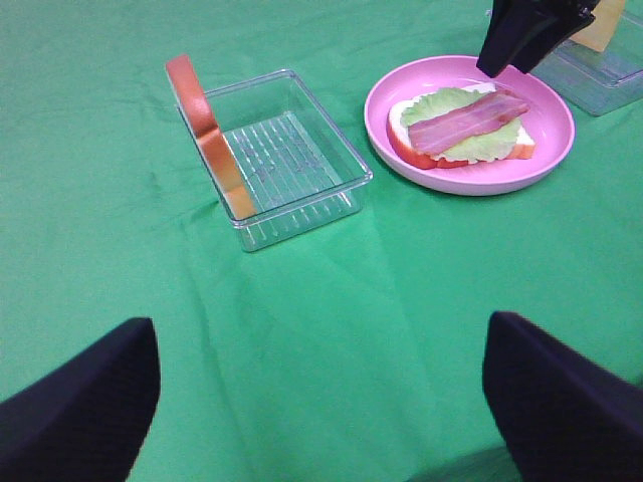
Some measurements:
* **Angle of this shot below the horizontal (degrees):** 52
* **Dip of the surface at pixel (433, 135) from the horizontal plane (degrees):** 17
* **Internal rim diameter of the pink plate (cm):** 19.3
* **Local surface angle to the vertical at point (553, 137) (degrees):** 50
